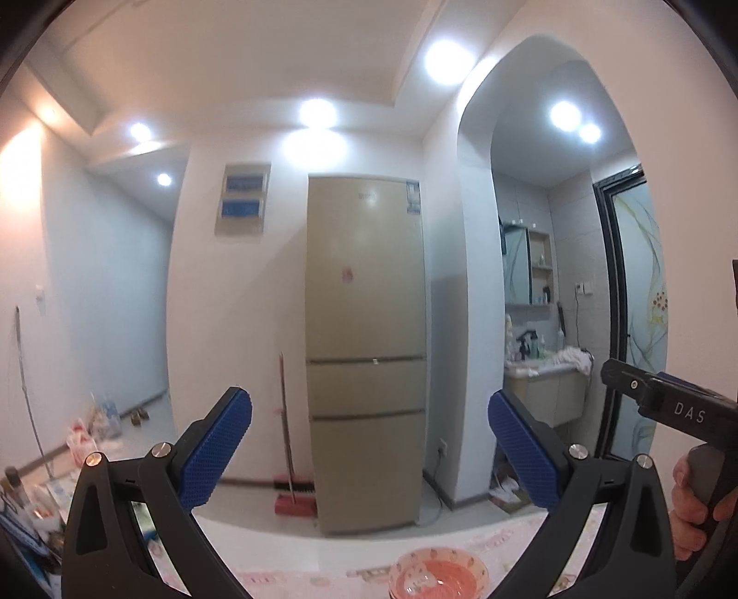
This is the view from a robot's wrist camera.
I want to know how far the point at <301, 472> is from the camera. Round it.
That's 57in.
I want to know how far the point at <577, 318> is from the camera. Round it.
That's 70in.
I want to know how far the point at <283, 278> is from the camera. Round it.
That's 63in.
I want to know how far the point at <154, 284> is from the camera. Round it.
That's 111in.
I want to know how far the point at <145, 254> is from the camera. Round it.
That's 101in.
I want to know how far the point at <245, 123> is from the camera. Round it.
That's 61in.
